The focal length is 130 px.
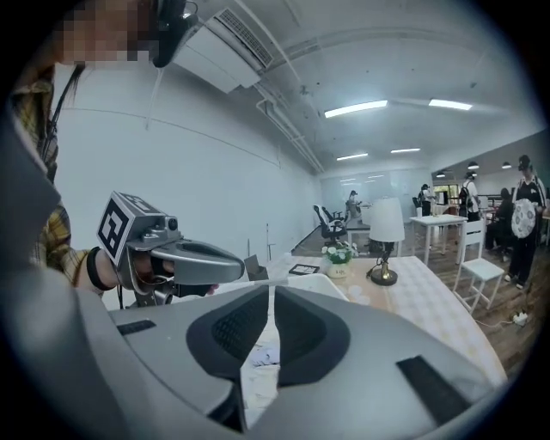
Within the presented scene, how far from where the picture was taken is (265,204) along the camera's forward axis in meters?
2.191

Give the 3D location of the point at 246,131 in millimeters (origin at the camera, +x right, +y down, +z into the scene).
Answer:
(-473, -1403, 1861)

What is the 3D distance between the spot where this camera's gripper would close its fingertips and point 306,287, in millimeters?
217

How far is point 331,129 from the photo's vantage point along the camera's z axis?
3348 mm

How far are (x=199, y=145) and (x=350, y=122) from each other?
396.1cm

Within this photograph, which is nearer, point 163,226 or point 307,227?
point 163,226

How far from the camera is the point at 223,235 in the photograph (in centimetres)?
143.8

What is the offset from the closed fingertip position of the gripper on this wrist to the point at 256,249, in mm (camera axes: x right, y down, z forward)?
(-278, 430, 1821)

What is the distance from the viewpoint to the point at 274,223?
94.31 inches

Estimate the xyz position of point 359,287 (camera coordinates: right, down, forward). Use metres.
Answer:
(0.367, 0.303, 0.466)

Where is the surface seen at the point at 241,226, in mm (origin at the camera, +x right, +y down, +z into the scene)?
(-449, 114, 1711)

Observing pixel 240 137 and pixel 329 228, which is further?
pixel 329 228

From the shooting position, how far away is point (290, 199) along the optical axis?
3023 mm

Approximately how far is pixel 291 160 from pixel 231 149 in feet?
6.760

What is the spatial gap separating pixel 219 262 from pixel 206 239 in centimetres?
132.8

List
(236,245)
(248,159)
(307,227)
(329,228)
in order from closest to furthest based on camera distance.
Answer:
(236,245), (248,159), (329,228), (307,227)

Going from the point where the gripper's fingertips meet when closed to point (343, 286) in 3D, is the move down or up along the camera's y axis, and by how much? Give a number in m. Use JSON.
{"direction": "down", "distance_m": 0.256}

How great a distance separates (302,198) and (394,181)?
3578mm

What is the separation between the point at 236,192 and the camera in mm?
1665

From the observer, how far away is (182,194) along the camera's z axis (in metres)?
1.064

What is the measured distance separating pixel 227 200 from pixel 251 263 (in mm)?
1124

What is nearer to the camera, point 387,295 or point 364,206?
point 387,295

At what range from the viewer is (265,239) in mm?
2127

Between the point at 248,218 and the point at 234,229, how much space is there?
0.313 m

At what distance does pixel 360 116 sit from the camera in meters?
2.598

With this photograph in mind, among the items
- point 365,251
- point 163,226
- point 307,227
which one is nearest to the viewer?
point 163,226

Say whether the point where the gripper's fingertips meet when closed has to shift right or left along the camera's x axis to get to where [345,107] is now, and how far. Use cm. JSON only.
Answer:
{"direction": "right", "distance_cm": 119.5}
